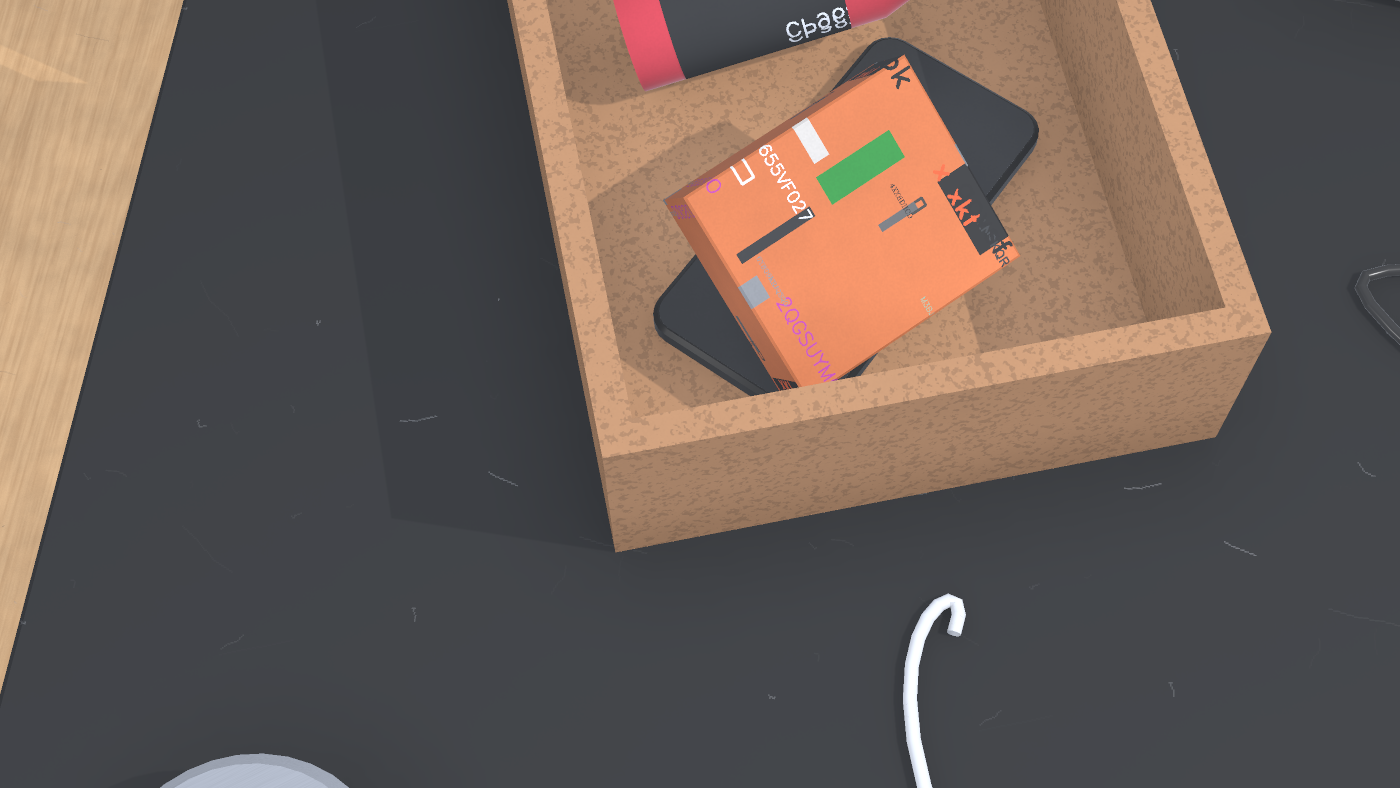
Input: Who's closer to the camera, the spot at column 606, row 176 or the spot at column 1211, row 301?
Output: The spot at column 1211, row 301
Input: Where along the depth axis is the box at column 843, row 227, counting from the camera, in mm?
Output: Approximately 631 millimeters
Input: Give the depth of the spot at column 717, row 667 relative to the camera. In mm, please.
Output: Approximately 631 millimeters
